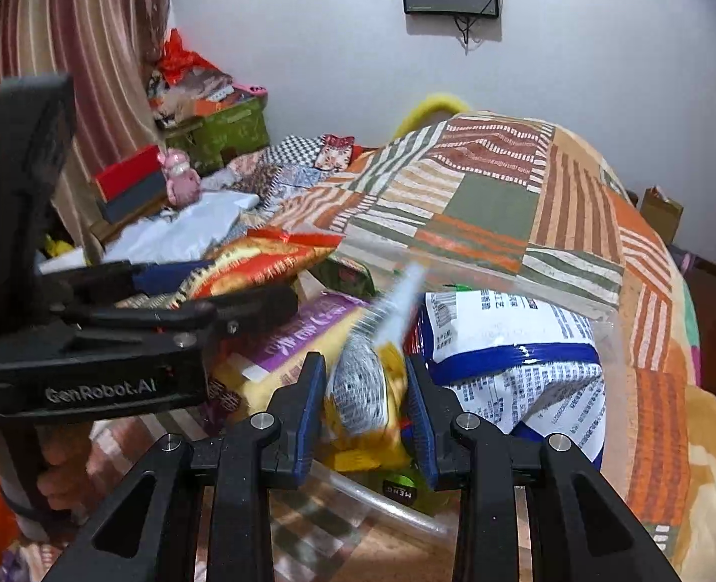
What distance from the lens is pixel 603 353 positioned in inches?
8.31

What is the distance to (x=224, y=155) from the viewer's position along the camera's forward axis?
1.105m

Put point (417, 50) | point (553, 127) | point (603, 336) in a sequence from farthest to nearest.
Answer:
point (417, 50) → point (553, 127) → point (603, 336)

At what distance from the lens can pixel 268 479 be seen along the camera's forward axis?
63 mm

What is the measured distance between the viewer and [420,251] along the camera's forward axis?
31.9 cm

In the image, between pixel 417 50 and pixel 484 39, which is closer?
pixel 484 39

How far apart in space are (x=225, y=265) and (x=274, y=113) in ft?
5.906

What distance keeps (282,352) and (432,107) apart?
1.444 metres

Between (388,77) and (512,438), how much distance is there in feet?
5.072

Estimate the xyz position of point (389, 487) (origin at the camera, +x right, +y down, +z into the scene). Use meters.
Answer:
(0.014, 0.085, 0.114)

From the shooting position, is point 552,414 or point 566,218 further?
point 566,218

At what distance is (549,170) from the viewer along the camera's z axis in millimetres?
378

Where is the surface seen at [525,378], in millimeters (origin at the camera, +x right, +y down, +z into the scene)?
(60, 31, 96)

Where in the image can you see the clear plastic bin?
[606, 327]

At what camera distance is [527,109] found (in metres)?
1.052

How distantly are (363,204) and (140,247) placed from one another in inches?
24.92

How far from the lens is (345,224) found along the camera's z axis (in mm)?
358

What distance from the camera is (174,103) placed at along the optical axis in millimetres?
1264
